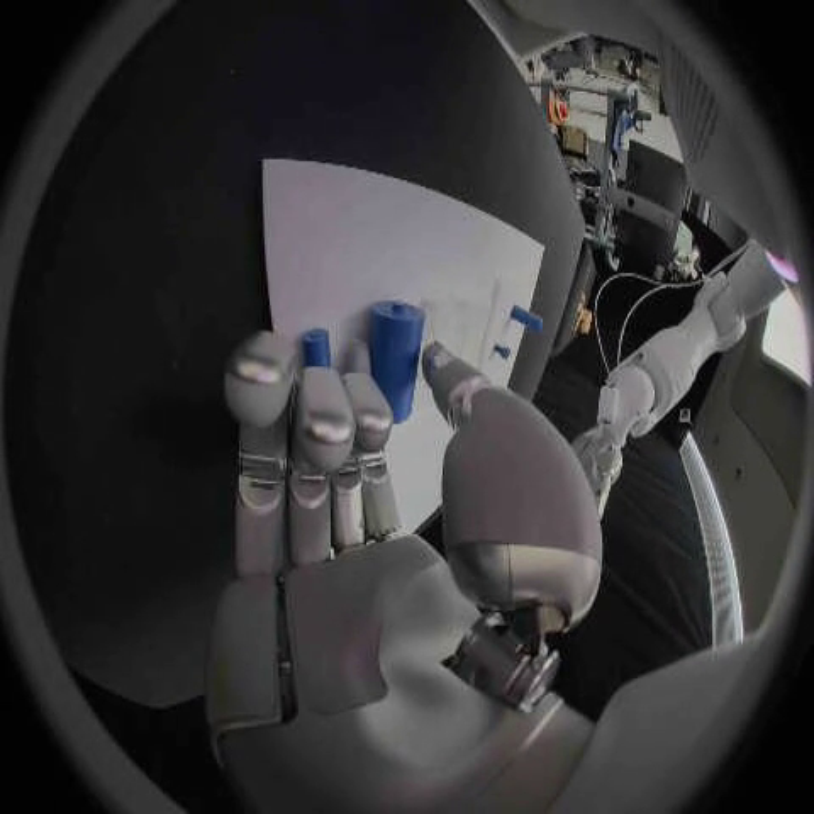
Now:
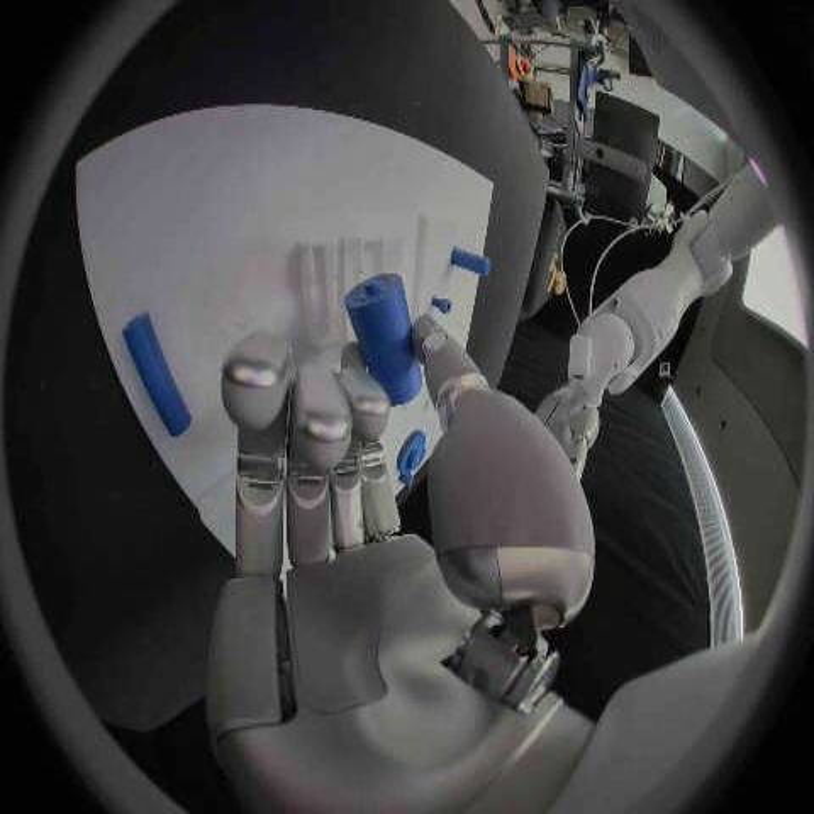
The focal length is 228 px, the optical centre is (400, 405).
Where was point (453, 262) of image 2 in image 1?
[513, 316]
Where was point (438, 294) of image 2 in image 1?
[500, 342]
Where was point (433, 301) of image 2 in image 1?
[495, 347]
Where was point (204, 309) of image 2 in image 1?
[355, 338]
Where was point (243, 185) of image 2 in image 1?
[396, 247]
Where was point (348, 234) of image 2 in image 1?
[452, 295]
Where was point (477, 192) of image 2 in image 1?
[530, 256]
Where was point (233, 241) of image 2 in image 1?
[384, 290]
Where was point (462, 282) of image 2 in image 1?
[514, 331]
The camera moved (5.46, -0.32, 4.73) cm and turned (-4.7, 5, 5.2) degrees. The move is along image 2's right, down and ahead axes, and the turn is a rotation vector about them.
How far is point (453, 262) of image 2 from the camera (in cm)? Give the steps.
Same point in image 1: (513, 316)
Lens distortion: too large to triangulate
Depth ≈ 22.0 cm
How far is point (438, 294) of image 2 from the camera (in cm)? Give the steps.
Same point in image 1: (500, 342)
Lens distortion: too large to triangulate
Depth ≈ 23.1 cm
